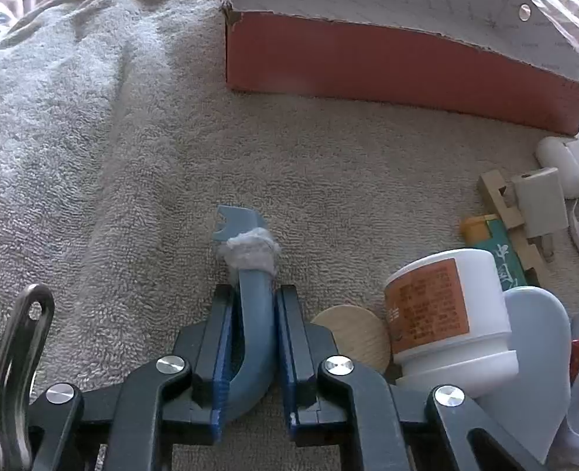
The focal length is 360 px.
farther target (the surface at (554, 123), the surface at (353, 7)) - The surface at (353, 7)
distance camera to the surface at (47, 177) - 12.6 cm
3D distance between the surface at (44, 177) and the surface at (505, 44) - 39.0 cm
